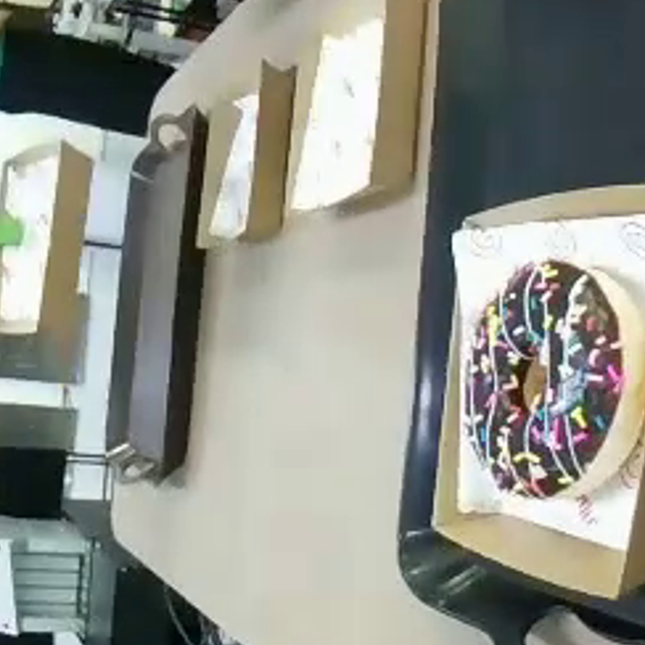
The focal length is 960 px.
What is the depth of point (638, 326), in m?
0.317
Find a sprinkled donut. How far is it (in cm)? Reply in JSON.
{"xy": [561, 347], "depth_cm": 34.5}
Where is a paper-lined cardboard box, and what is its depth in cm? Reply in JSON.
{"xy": [236, 212], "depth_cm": 80.1}
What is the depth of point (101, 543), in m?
2.080
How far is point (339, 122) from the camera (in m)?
0.625
